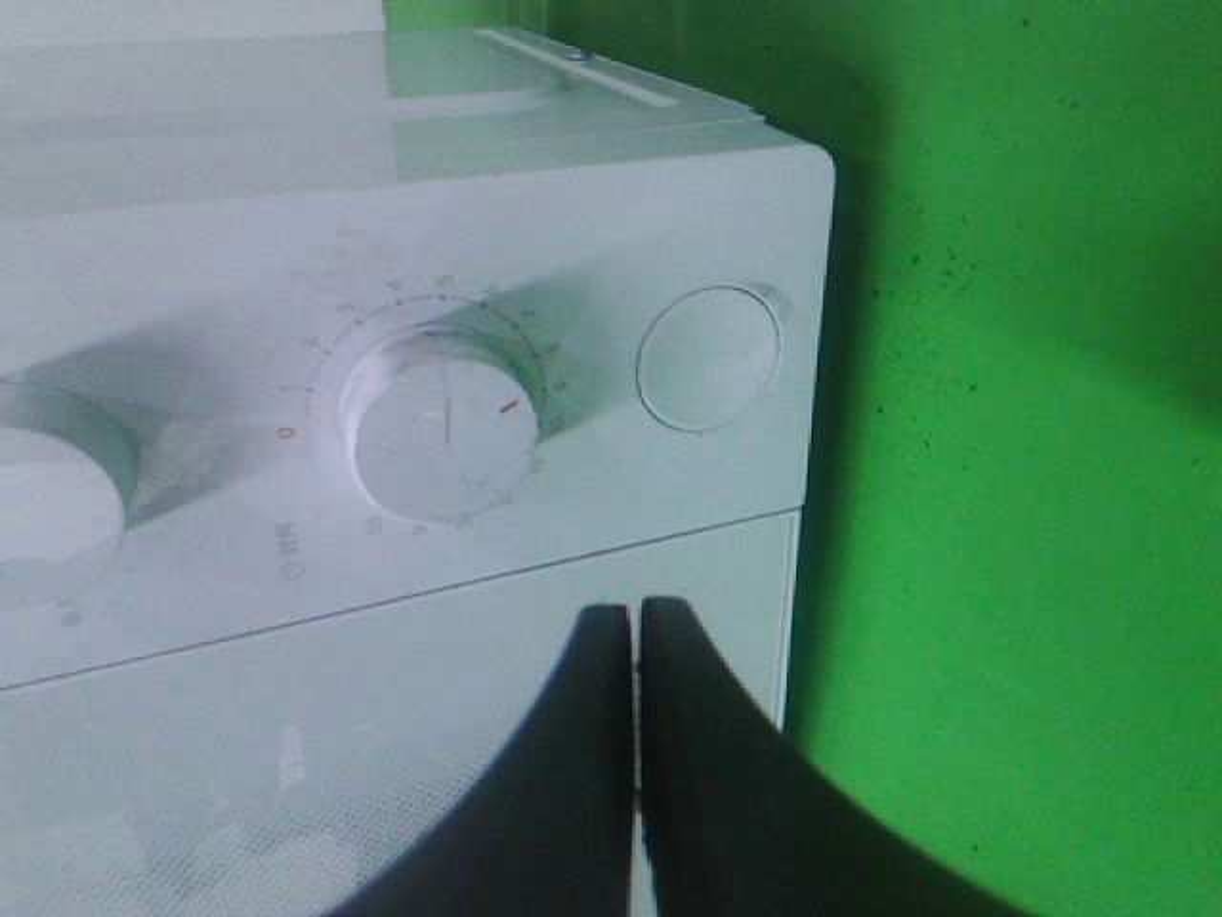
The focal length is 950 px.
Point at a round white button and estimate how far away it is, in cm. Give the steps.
Position in the image: (711, 352)
Opposite edges: (653, 412), (765, 300)
Apparent size = sqrt((765 - 653)**2 + (412 - 300)**2) = 158 px
Real size ~ 3.4 cm
Depth = focal length * real size / apparent size = 950 * 3.4 / 158 = 20.4 cm
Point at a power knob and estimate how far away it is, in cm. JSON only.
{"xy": [65, 457], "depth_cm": 16.3}
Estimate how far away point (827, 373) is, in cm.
24.5
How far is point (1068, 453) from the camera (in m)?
0.172
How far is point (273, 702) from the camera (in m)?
0.221
